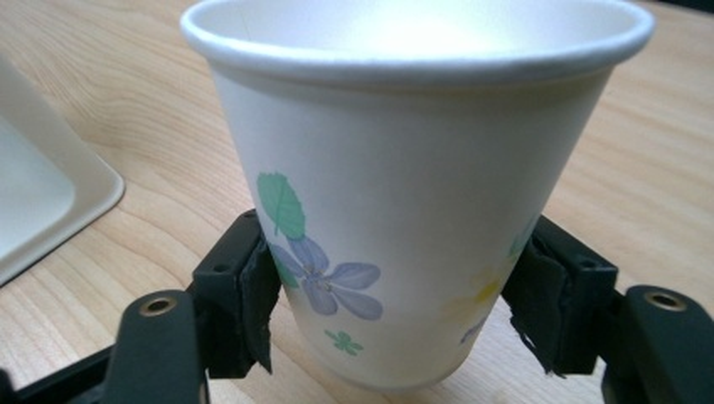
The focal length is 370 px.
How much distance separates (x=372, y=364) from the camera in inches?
3.13

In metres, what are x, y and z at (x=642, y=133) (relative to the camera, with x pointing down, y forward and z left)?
(-0.038, 0.203, -0.160)

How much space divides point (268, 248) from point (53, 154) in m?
0.135

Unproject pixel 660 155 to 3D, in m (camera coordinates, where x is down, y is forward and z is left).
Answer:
(-0.024, 0.193, -0.162)

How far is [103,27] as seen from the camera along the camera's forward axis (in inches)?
11.34

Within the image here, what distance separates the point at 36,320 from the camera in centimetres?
15.0

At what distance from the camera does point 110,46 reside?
0.272 metres

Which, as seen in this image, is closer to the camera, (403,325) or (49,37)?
(403,325)

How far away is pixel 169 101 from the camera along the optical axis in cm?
23.1

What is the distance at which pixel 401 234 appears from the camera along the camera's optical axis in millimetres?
52

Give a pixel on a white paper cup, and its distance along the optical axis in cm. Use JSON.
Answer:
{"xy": [404, 194], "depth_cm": 4.7}

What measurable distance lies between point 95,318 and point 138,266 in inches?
1.00

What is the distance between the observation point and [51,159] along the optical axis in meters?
0.155

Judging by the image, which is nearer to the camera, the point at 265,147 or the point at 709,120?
the point at 265,147

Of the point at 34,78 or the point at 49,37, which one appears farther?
the point at 49,37

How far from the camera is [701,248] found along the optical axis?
0.161 meters

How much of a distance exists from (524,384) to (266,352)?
0.101 meters

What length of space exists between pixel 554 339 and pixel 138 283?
159mm
